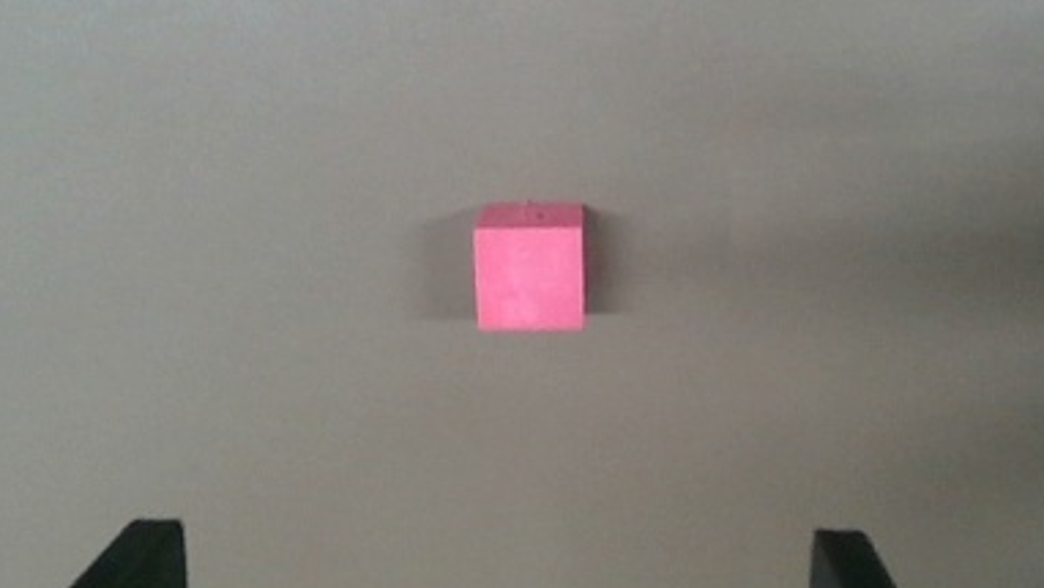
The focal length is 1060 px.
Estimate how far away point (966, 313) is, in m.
0.650
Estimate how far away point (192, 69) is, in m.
0.629
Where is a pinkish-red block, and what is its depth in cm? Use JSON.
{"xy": [523, 244], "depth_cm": 58.8}
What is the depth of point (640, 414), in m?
0.667
